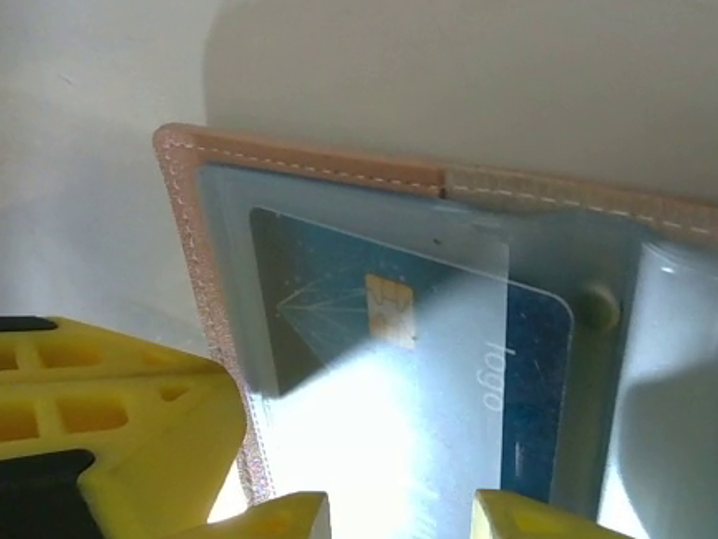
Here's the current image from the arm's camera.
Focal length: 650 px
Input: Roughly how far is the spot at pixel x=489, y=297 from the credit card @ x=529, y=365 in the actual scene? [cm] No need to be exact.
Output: 1 cm
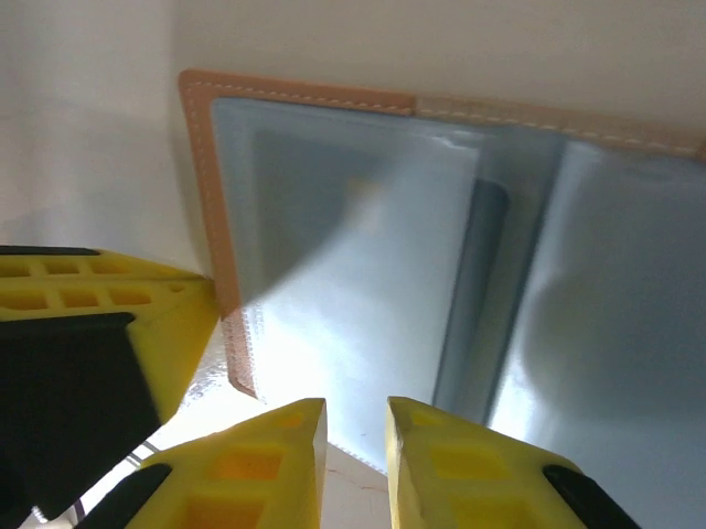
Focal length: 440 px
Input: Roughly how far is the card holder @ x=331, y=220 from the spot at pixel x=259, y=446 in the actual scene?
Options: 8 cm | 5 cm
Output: 5 cm
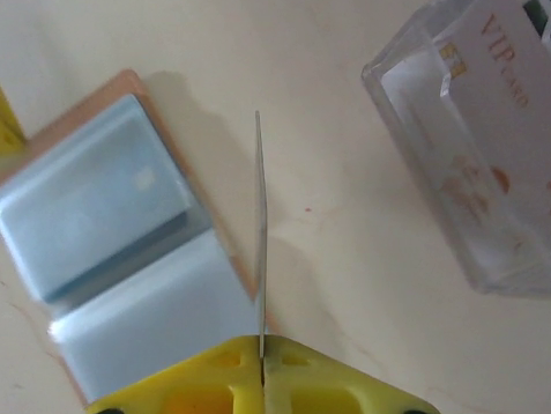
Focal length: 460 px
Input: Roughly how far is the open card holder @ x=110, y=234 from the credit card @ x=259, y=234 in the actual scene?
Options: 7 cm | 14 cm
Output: 7 cm
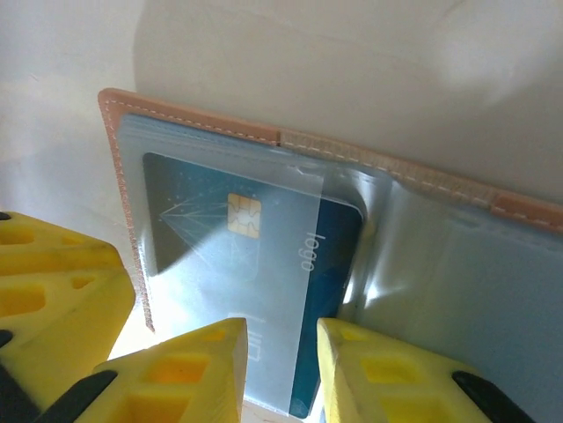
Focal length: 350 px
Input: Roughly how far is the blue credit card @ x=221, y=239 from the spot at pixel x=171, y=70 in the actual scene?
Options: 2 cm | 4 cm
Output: 4 cm
